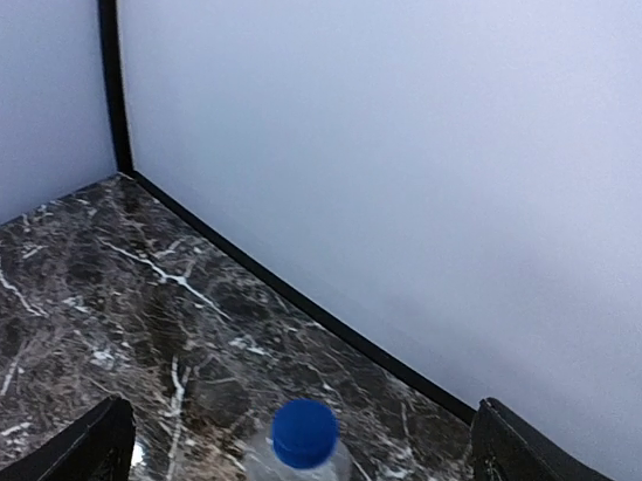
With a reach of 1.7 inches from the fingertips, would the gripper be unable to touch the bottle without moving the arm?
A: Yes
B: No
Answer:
A
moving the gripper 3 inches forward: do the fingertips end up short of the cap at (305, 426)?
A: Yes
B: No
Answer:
B
